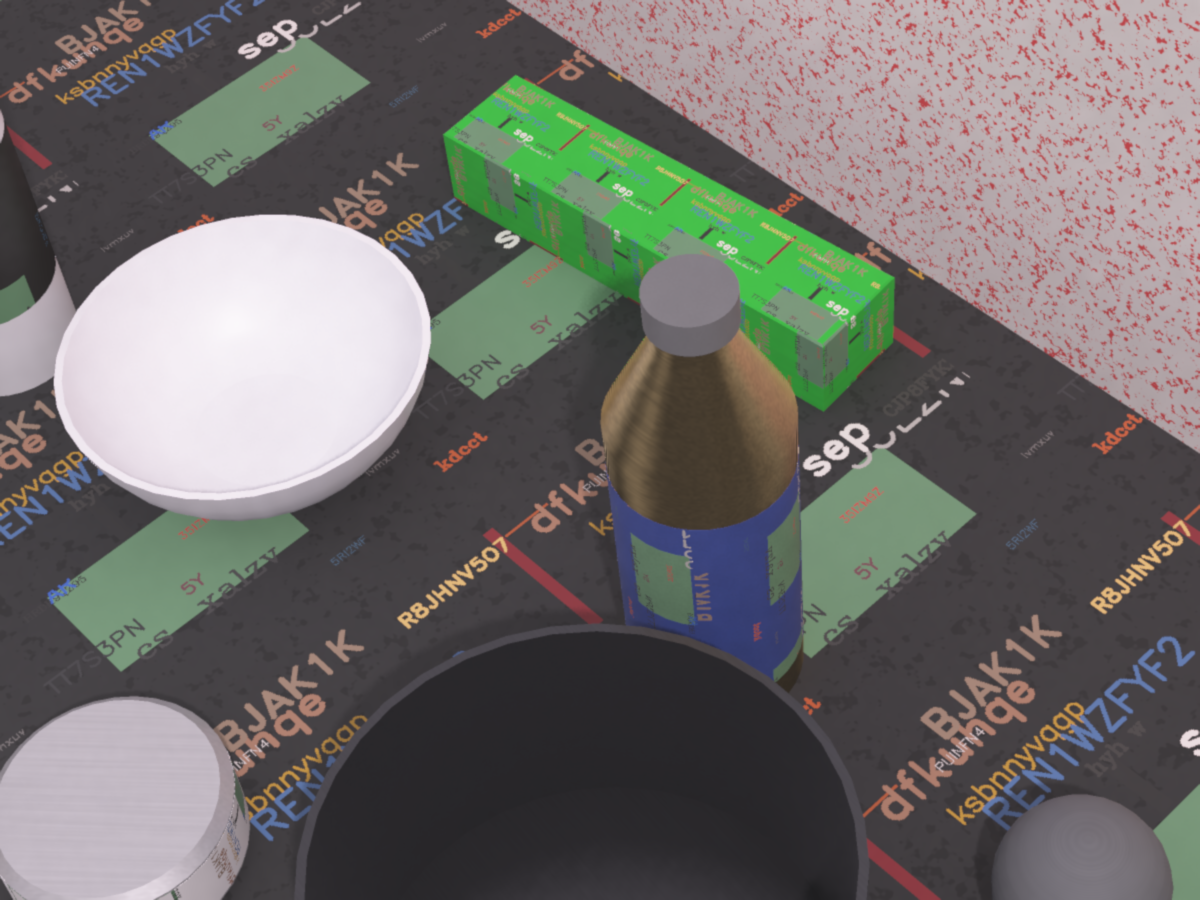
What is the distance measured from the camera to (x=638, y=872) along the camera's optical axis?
789 millimetres

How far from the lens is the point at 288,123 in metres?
1.046

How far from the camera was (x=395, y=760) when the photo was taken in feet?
2.452

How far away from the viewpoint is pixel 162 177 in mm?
1030

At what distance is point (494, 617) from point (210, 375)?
17.0cm

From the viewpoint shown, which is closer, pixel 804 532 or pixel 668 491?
pixel 668 491

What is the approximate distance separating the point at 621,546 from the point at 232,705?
170 millimetres

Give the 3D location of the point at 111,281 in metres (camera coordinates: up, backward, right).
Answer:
(0.066, -0.921, -0.192)

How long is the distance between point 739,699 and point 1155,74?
1.212ft

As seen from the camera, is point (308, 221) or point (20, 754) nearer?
point (20, 754)

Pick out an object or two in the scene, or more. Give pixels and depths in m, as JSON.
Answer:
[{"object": "can", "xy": [122, 807], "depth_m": 0.786}, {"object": "bowl", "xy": [245, 366], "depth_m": 0.949}]

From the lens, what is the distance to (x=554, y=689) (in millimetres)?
765

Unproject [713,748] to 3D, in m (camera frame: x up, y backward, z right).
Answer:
(-0.099, -0.774, 0.038)

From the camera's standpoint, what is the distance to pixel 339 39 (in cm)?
107.9

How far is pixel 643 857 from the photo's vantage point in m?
0.793

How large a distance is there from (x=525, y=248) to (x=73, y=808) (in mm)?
320

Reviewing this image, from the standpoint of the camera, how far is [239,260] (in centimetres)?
94.5

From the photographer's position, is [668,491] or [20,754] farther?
[20,754]
